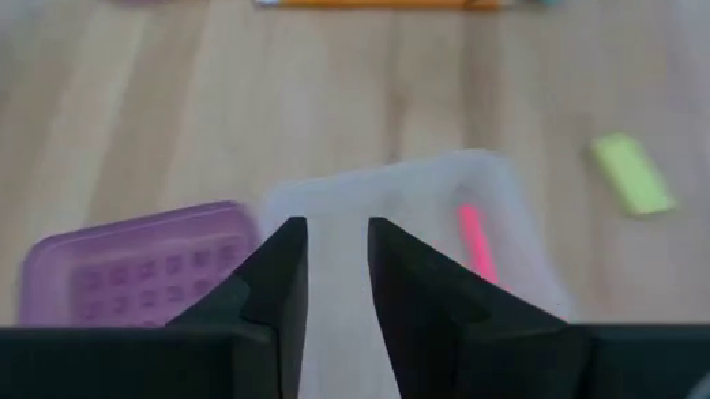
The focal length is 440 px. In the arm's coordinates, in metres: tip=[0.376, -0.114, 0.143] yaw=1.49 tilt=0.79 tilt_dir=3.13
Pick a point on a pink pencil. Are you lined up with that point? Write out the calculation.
Pink pencil: pixel (466, 211)
Spot straight below the gripper: (335, 311)
Offset right in the image ≈ 0.078 m
Offset up in the image ≈ 0.054 m
Image right, in the arm's axes = (cos(yaw), sin(yaw)) = (cos(1.49), sin(1.49)) = (0.081, 0.997)
Image up, in the arm's axes = (-sin(yaw), cos(yaw)) = (-0.997, 0.081)
Move = offset right × image right + offset up × image up = 0.078 × (0.081, 0.997) + 0.054 × (-0.997, 0.081) = (-0.048, 0.082) m
Target = tip + move = (0.376, -0.114) + (-0.048, 0.082) = (0.328, -0.032) m
Length of the move = √((-0.048)² + 0.082²) = 0.095 m
Lined up (within 0.02 m)? 0.095 ≥ 0.02, so no
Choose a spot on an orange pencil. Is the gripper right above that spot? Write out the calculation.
Orange pencil: pixel (297, 0)
Spot straight below the gripper: (335, 311)
Offset right in the image ≈ -0.021 m
Offset up in the image ≈ 0.222 m
Image right, in the arm's axes = (cos(yaw), sin(yaw)) = (cos(1.49), sin(1.49)) = (0.081, 0.997)
Image up, in the arm's axes = (-sin(yaw), cos(yaw)) = (-0.997, 0.081)
Move = offset right × image right + offset up × image up = -0.021 × (0.081, 0.997) + 0.222 × (-0.997, 0.081) = (-0.223, -0.003) m
Target = tip + move = (0.376, -0.114) + (-0.223, -0.003) = (0.153, -0.117) m
Length of the move = √((-0.223)² + (-0.003)²) = 0.223 m
Lined up (within 0.02 m)? 0.223 ≥ 0.02, so no
